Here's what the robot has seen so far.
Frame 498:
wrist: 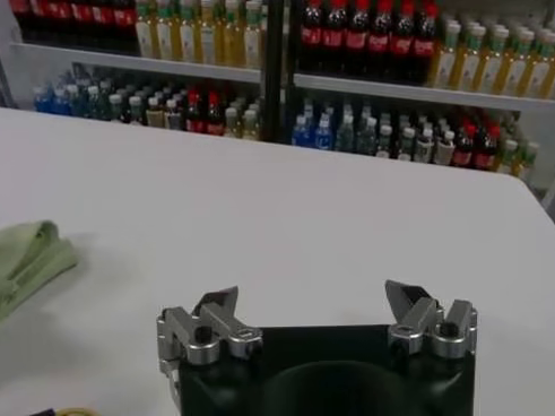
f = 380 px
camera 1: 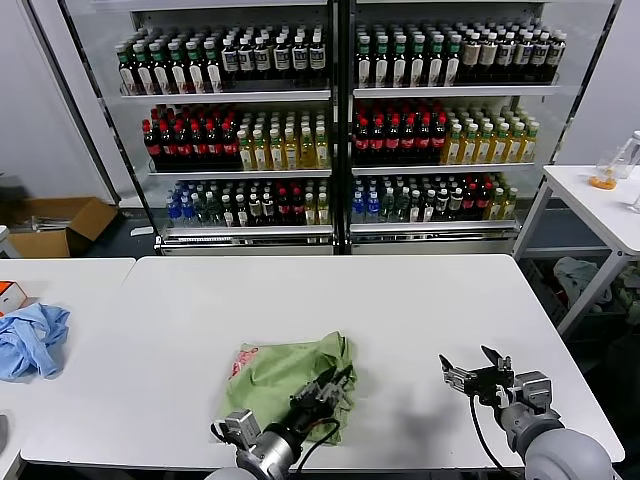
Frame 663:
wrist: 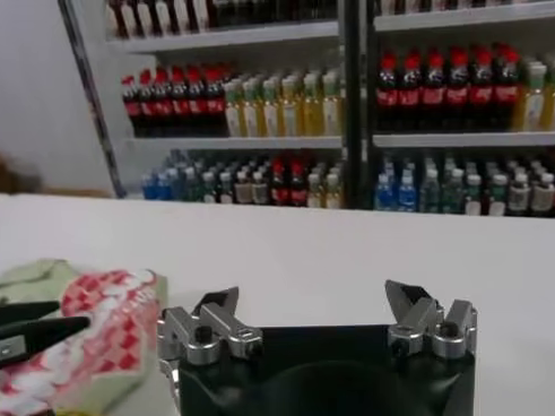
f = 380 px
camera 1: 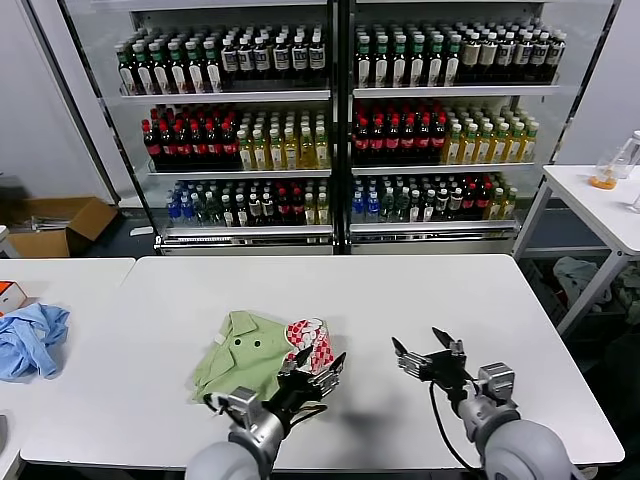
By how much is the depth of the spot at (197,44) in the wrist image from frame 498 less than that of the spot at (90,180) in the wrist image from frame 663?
1.26 metres
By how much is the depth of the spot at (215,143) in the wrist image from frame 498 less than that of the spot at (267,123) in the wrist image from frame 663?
0.76 metres
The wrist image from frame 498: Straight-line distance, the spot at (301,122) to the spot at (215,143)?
0.76 metres
